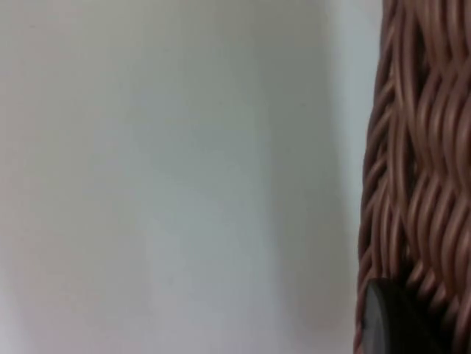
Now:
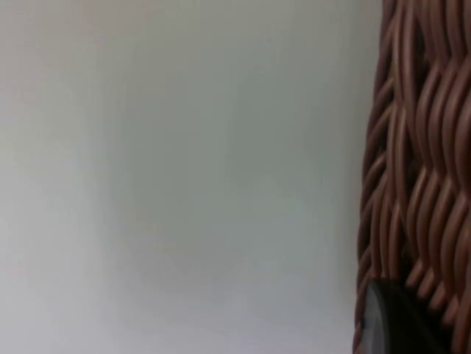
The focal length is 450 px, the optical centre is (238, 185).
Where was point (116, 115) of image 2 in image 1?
out of view
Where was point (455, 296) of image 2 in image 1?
on the gripper
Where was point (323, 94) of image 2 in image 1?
[108, 176]
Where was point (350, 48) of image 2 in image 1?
[116, 118]
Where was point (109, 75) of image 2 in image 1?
out of view
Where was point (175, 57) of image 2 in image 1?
out of view
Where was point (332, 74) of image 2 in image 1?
[108, 153]
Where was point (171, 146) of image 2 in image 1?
out of view
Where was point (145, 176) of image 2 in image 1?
out of view
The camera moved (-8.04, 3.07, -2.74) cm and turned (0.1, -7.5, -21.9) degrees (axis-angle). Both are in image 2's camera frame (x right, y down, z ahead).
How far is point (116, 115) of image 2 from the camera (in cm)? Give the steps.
Match in image 1: out of view, so can't triangulate
Depth by eye ≈ 23.6 cm
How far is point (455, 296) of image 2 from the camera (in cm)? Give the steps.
Match in image 1: it moves with the camera, so can't triangulate
Depth by eye ≈ 10.8 cm
